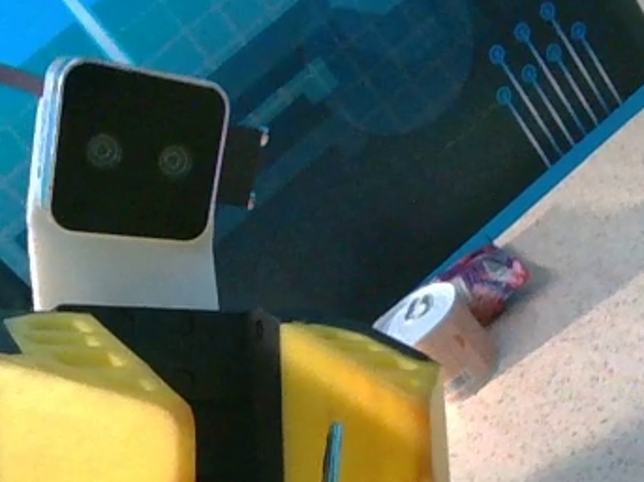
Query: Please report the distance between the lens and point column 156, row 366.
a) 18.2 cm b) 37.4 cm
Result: a
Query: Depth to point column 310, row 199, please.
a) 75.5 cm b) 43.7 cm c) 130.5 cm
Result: a
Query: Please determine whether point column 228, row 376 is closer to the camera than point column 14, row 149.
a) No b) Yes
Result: b
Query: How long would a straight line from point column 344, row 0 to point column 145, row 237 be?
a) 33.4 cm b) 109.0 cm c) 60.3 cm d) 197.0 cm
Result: c
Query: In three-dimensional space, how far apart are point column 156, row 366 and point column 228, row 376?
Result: 2.0 cm
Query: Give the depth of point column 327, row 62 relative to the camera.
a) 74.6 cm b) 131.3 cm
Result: a
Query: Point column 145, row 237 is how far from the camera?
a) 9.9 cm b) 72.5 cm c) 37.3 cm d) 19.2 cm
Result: d
